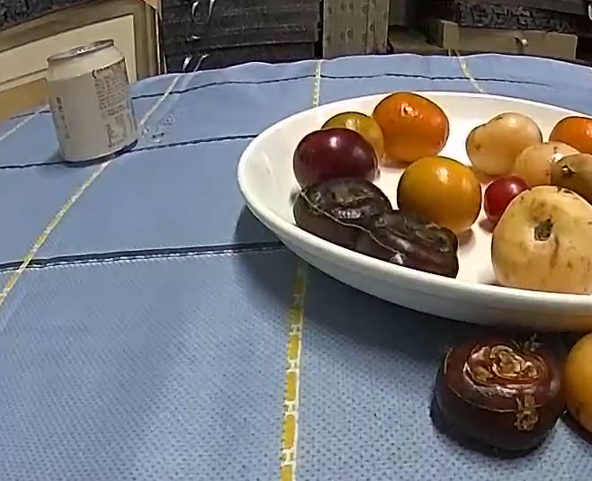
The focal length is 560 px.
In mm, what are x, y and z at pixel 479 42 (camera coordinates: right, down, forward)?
(431, -513, 1267)

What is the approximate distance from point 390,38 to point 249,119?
1.068 meters

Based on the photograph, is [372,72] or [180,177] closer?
[180,177]

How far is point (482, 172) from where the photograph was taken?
30.2cm

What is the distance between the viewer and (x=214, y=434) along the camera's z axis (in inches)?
6.82

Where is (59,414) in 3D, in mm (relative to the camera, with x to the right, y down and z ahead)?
(-90, 60, 187)

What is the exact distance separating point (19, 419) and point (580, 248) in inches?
8.54

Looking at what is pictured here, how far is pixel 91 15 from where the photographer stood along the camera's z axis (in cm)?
122.3

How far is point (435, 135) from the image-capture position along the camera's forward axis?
316 millimetres

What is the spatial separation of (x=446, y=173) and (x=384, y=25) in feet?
3.981

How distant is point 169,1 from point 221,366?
1.306 m

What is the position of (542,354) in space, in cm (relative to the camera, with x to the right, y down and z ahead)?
(7.9, 3.4, 16.3)

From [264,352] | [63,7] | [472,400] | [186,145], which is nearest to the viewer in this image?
[472,400]

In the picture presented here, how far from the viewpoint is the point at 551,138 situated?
299 millimetres

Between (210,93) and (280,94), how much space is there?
76mm

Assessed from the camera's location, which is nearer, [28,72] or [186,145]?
[186,145]

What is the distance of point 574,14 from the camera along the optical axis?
120.9 cm

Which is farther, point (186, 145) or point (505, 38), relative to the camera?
point (505, 38)

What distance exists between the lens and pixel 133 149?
43.3 centimetres

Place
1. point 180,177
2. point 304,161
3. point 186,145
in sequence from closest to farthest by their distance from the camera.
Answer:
point 304,161, point 180,177, point 186,145

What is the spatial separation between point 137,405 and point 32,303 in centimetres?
10.4

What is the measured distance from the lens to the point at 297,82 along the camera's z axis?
54.9 centimetres

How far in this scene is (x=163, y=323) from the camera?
0.228 metres
